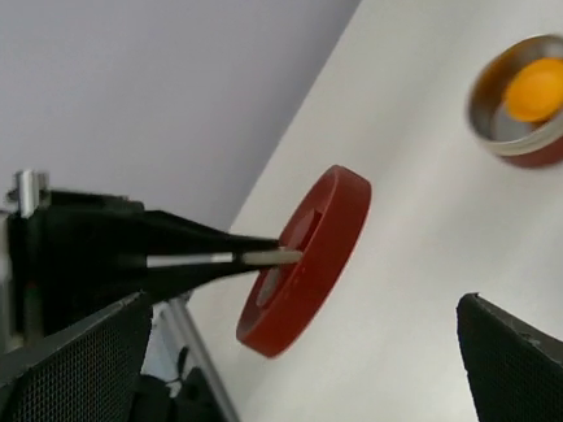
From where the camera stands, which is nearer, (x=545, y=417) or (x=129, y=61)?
(x=545, y=417)

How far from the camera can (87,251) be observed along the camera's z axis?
8.82 inches

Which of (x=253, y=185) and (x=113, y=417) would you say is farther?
(x=253, y=185)

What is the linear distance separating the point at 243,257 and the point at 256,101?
66.5cm

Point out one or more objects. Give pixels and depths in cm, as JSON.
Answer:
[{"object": "lid", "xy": [309, 257], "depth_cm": 24.8}, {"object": "lunch box", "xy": [539, 99], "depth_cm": 44.3}]

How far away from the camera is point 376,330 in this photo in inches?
21.31

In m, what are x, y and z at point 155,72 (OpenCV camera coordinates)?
(-0.198, -0.218, 0.821)

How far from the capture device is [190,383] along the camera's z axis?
0.772 meters

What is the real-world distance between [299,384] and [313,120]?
0.405 meters

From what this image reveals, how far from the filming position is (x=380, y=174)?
62.9 cm

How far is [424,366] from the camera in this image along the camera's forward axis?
47.5 centimetres

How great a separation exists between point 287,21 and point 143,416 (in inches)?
25.68

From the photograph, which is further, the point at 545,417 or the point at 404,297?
the point at 404,297

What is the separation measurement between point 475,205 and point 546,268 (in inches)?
4.09

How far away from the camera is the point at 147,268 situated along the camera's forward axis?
24.5 centimetres

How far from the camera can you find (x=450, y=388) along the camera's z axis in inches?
17.52

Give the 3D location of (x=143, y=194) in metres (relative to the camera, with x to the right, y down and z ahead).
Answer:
(-0.233, -0.028, 0.880)

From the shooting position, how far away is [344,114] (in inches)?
29.11
